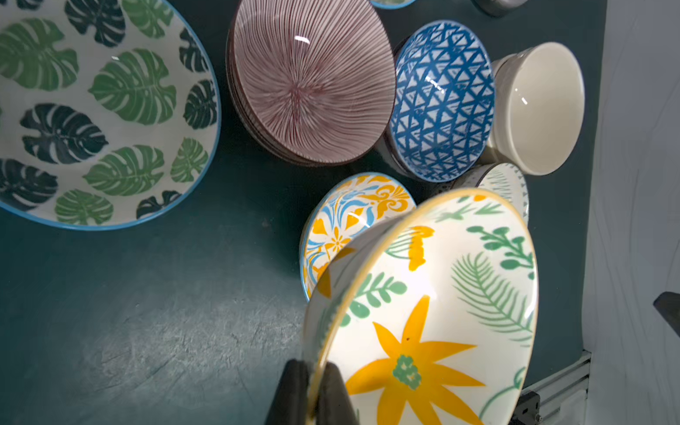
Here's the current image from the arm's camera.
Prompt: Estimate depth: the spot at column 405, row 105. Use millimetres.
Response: I'd say 283 mm.

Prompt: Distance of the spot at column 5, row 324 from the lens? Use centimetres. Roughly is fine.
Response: About 15 cm.

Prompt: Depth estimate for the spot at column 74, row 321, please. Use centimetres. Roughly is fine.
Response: That's 17 cm.

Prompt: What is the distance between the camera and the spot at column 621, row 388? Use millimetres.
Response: I'd say 593 mm.

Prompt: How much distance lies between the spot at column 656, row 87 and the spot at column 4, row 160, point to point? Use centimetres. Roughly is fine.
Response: They're about 81 cm apart.

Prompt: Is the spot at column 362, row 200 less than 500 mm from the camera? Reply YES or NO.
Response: YES

